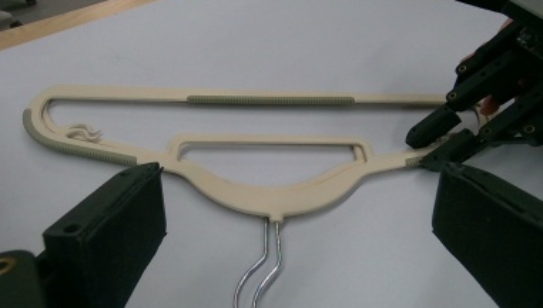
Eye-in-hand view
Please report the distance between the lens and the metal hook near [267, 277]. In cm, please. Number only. 17.9
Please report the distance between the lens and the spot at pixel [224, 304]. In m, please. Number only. 0.168
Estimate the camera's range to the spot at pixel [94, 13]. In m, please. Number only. 0.431
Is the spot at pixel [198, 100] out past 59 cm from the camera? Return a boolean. false
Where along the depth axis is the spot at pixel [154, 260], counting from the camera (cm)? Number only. 18.3
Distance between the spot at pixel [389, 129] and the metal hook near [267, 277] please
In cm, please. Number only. 16.9
